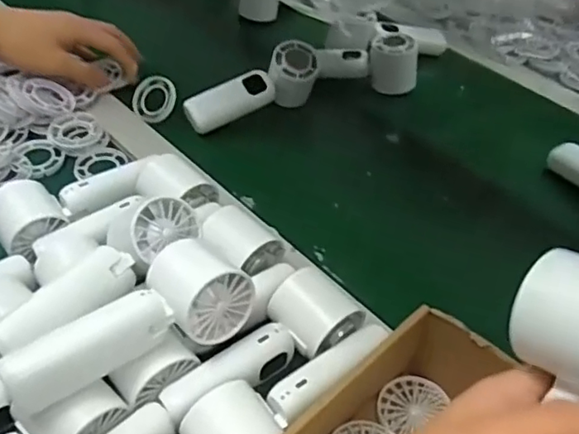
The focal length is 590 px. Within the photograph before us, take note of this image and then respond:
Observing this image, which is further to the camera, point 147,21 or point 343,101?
point 147,21

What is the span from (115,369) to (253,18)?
579 millimetres

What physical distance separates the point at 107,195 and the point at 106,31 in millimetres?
226

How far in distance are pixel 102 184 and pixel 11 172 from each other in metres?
0.112

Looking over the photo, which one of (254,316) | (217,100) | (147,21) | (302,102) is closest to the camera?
(254,316)

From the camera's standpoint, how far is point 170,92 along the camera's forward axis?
25.41 inches

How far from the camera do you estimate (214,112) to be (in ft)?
2.064

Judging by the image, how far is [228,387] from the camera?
383mm

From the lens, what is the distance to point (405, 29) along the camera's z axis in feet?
2.574

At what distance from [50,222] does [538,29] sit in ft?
2.263

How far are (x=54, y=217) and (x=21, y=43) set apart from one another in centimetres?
20.8

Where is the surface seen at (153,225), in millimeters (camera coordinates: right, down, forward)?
(-97, 6, 422)

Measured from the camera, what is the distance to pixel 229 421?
0.375 meters

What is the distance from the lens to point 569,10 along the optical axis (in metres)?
0.877

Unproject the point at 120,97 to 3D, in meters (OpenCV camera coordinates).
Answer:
(-0.195, -0.138, 0.679)

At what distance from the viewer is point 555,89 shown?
750 millimetres

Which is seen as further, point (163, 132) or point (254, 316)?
point (163, 132)

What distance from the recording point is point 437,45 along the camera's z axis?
30.92 inches

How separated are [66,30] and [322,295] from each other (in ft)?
1.286

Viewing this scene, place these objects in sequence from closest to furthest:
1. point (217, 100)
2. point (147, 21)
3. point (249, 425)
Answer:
point (249, 425)
point (217, 100)
point (147, 21)

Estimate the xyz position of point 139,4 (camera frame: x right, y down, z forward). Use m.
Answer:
(-0.421, -0.595, 1.651)

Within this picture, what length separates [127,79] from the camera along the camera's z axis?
0.689 metres
